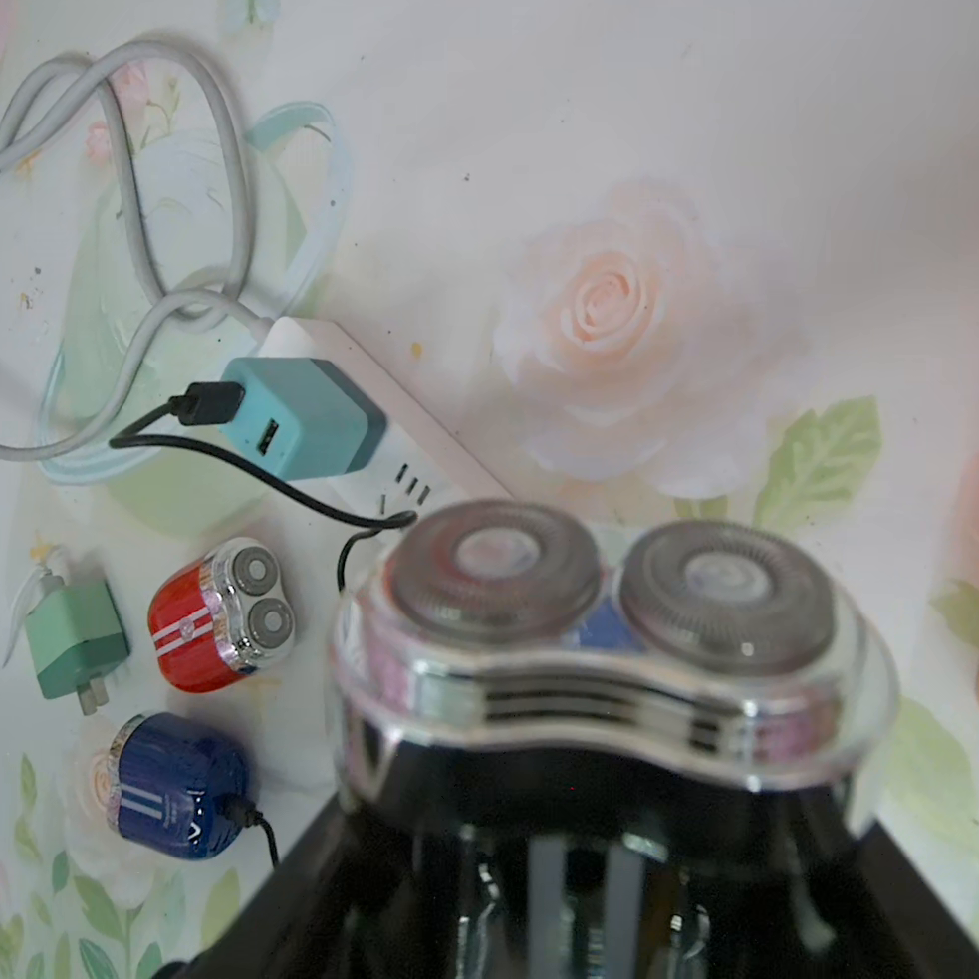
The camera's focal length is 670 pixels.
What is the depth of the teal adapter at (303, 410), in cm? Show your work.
Real span ≈ 4.4 cm
Opposite edges: (303, 358), (303, 479)
Span in the image = 479 - 358 = 121 px
Distance from the camera = focal length * real span / span in the image = 670 * 4.4 / 121 = 24.4 cm
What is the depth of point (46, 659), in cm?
35.4
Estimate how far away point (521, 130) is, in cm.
26.7
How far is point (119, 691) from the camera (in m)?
0.37
